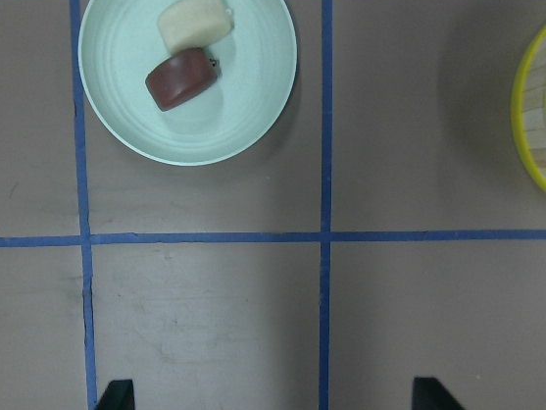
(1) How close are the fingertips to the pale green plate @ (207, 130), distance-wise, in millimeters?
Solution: About 322 mm from the pale green plate @ (207, 130).
